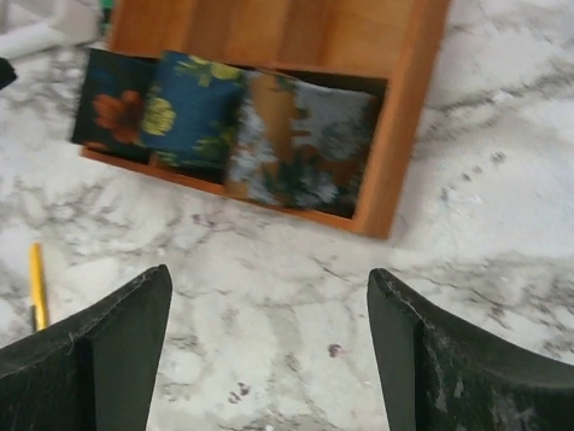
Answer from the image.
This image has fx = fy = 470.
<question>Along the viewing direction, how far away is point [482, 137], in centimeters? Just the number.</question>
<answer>27.8</answer>
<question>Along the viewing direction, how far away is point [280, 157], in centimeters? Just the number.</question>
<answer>25.6</answer>
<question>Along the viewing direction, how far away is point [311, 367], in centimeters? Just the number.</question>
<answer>31.7</answer>
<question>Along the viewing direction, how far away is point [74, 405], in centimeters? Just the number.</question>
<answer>8.3</answer>
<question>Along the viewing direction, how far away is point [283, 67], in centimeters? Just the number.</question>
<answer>29.5</answer>
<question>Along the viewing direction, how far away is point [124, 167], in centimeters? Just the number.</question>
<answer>36.1</answer>
